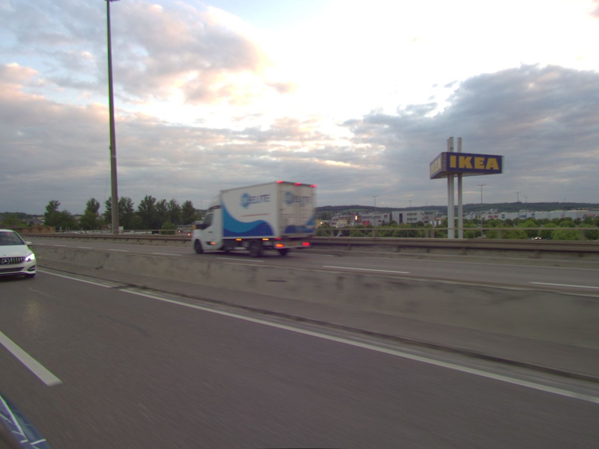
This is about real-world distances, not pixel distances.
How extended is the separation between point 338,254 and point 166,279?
29.4 ft

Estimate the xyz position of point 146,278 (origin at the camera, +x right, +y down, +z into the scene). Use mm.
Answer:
(-4197, 1441, 10307)

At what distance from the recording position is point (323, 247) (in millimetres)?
15213

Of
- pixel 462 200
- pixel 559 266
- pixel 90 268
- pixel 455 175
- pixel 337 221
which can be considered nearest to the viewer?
pixel 559 266

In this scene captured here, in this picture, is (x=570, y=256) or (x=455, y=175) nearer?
(x=570, y=256)

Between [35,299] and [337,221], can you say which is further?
[337,221]

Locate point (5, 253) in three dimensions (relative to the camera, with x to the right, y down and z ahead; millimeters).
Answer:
(-9657, 919, 12401)

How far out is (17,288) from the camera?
969 cm

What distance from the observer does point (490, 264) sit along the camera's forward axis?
40.1ft

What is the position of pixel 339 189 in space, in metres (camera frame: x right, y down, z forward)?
(1.69, -1.41, 15.52)

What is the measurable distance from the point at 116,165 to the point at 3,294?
44.7 metres

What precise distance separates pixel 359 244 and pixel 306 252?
248cm

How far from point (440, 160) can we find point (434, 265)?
55.7 metres

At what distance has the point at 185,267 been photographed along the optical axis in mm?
9474

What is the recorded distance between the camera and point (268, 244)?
51.8 feet

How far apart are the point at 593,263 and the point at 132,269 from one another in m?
13.8

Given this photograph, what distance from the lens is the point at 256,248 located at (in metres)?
16.0

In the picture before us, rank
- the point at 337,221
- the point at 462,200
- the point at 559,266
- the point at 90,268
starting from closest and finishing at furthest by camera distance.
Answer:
1. the point at 559,266
2. the point at 90,268
3. the point at 337,221
4. the point at 462,200

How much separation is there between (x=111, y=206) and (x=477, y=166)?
57.4 meters

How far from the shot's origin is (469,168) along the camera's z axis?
62.9 m

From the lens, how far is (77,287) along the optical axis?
32.1 ft

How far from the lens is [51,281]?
11.2 m

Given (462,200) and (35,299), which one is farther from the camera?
(462,200)
